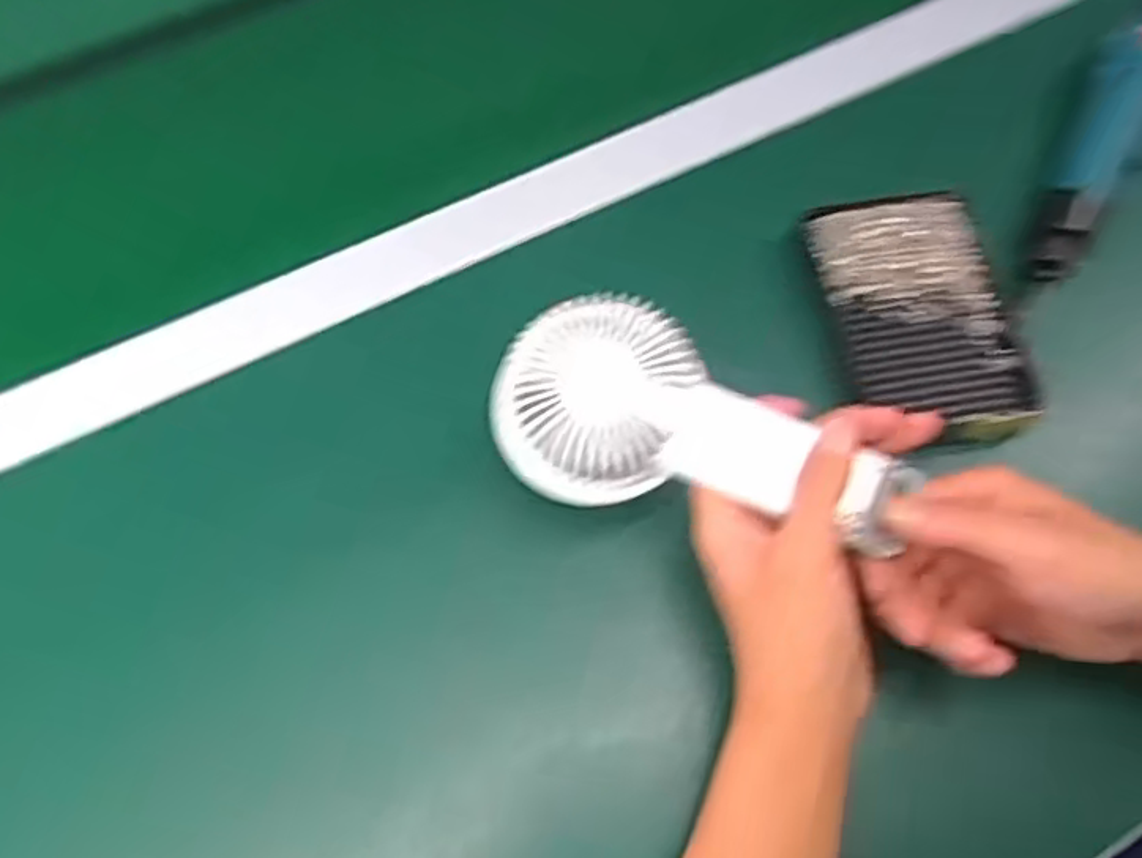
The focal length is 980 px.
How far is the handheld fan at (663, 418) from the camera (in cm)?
42.2
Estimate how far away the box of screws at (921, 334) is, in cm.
51.9
